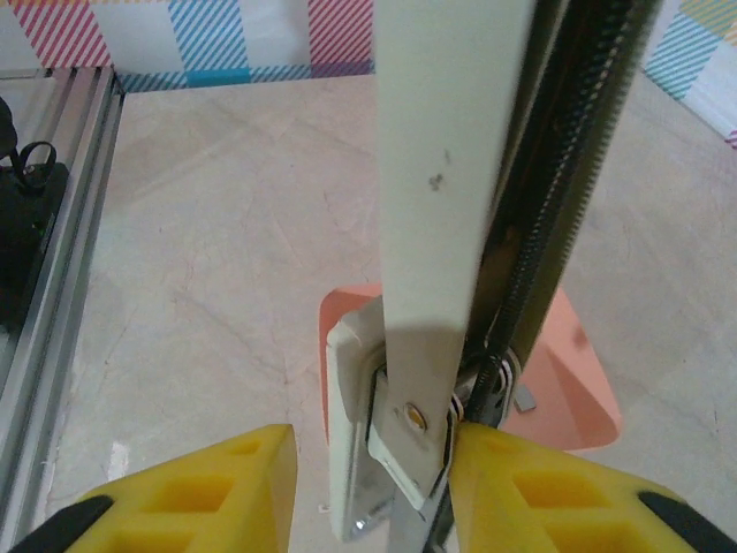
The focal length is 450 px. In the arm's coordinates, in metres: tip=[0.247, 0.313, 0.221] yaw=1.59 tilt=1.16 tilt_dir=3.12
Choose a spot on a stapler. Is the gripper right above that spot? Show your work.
Stapler: at (445, 174)
Where the gripper would land: (359, 495)
Offset right in the picture ≈ 0.004 m
Offset up in the picture ≈ 0.009 m
Picture right, in the arm's axes = (cos(yaw), sin(yaw)) = (cos(1.59), sin(1.59)) = (-0.019, 1.000)
Picture up, in the arm's axes = (-sin(yaw), cos(yaw)) = (-1.000, -0.019)
Move = offset right × picture right + offset up × picture up = 0.004 × (-0.019, 1.000) + 0.009 × (-1.000, -0.019) = (-0.009, 0.004) m
New position = tip + move = (0.247, 0.313) + (-0.009, 0.004) = (0.238, 0.317) m
Length of the move = √((-0.009)² + 0.004²) = 0.010 m
Lined up (within 0.02 m)? 0.010 < 0.02, so yes
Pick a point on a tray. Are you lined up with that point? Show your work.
Tray: at (582, 386)
Where the gripper would land: (359, 495)
Offset right in the picture ≈ 0.163 m
Offset up in the picture ≈ 0.110 m
Picture right, in the arm's axes = (cos(yaw), sin(yaw)) = (cos(1.59), sin(1.59)) = (-0.019, 1.000)
Picture up, in the arm's axes = (-sin(yaw), cos(yaw)) = (-1.000, -0.019)
Move = offset right × picture right + offset up × picture up = 0.163 × (-0.019, 1.000) + 0.110 × (-1.000, -0.019) = (-0.113, 0.161) m
New position = tip + move = (0.247, 0.313) + (-0.113, 0.161) = (0.134, 0.474) m
Length of the move = √((-0.113)² + 0.161²) = 0.197 m
Lined up (within 0.02 m)? 0.197 ≥ 0.02, so no
